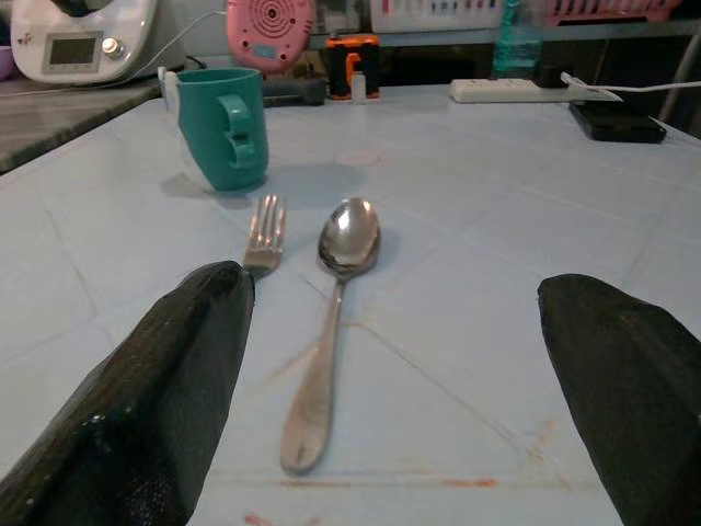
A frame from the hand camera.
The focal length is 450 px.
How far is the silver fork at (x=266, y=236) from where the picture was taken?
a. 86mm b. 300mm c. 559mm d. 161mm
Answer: b. 300mm
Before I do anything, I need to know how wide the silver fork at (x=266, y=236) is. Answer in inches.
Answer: 0.9in
